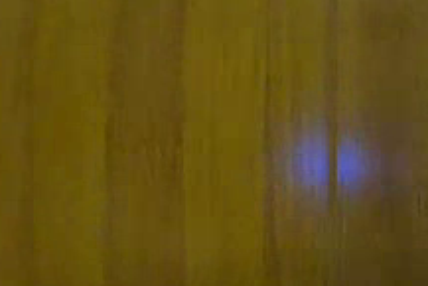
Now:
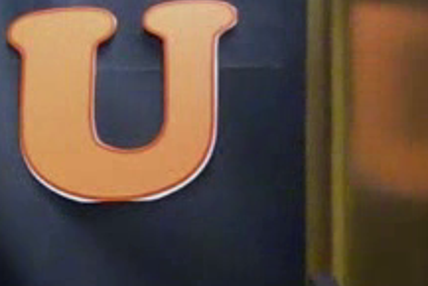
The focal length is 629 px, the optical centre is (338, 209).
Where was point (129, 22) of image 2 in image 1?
out of view
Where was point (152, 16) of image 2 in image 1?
out of view
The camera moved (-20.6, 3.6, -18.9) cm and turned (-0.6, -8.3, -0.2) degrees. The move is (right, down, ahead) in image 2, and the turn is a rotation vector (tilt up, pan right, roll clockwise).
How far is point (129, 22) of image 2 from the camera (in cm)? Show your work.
Same point in image 1: out of view, so can't triangulate
Depth by eye ≈ 75.8 cm
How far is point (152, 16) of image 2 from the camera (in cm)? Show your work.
Same point in image 1: out of view, so can't triangulate
Depth by eye ≈ 75.2 cm
